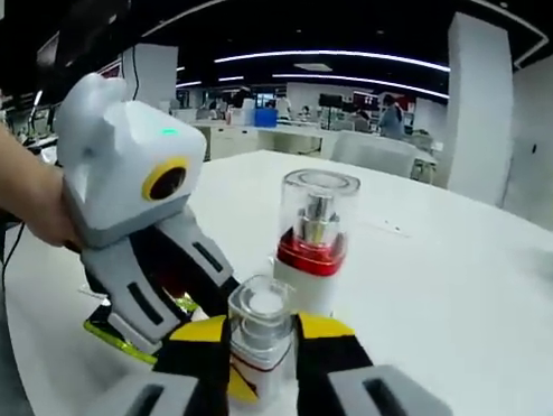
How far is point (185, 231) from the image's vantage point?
0.15 m

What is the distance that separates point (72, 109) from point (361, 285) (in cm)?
33.3

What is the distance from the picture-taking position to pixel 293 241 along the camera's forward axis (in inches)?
5.17

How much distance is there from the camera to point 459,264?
0.33 m

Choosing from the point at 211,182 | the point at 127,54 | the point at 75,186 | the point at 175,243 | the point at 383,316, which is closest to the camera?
the point at 75,186

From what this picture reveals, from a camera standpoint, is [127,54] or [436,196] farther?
[127,54]

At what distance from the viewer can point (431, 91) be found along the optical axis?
4108 millimetres

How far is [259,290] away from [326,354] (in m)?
0.05

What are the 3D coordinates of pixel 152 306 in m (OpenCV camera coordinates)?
(-0.066, 0.053, 0.106)

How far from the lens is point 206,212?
46.5 centimetres

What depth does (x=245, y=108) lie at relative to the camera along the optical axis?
2.83 metres

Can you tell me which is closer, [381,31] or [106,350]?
[106,350]

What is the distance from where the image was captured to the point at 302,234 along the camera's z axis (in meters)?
0.13

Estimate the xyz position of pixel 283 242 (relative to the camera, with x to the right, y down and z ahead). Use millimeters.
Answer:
(4, 20, 135)

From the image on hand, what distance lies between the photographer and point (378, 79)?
14.893 feet

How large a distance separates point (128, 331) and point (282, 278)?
0.09 meters

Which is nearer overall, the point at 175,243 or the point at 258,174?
the point at 175,243

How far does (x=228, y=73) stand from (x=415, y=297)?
6219 millimetres

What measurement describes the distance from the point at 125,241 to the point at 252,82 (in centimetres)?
608.7

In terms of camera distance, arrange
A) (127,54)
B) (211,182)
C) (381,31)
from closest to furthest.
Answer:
(211,182), (381,31), (127,54)

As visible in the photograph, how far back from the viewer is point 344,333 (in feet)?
0.27

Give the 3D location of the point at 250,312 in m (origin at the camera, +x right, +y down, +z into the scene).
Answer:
(-0.011, 0.045, 0.094)

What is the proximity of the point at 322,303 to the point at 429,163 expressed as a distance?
7.607 feet
